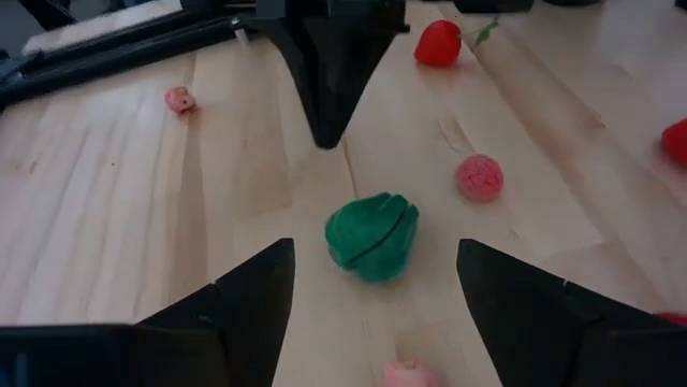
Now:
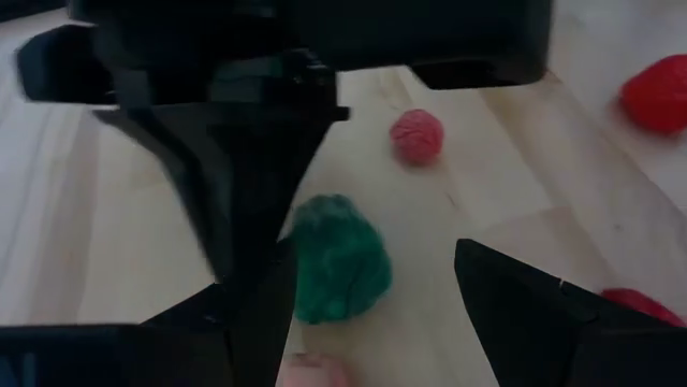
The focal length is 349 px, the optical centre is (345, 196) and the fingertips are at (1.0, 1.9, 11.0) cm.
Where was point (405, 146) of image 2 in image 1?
[469, 187]
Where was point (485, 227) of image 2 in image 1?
[544, 256]
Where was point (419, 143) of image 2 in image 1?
[481, 184]
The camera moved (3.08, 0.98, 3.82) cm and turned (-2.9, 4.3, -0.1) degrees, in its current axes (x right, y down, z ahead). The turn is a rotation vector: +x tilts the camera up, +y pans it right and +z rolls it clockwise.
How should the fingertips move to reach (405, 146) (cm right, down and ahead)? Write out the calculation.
Match in image 1: (469, 187)
Lens distortion: small
Corrected for the turn = (469, 187) rotated by (2.9, -4.3, 0.1) degrees = (441, 170)
Shift in x = 441 - 405 = 36 px
Pixels from centre = 441 - 345 = 96 px
Depth = (focal length * move right - pixels from centre * move ahead) / shift = (349 * 3.08 - 96 * 3.82) / 36 = (1074.92 - 366.72) / 36 = 708.2 / 36 = 19.7 cm
Right of the camera = (x - centre x) * depth / focal length = (405 - 345) * 19.7 / 349 = 3.4 cm
Down from the camera = (y - centre y) * depth / focal length = (146 - 196) * 19.7 / 349 = -2.8 cm
From the fingertips = (right, down, depth) - fingertips = (3.4, -2.8, 19.7) - (1.0, 1.9, 11.0) = (2.4, -4.7, 8.7) cm
Between the fingers? no
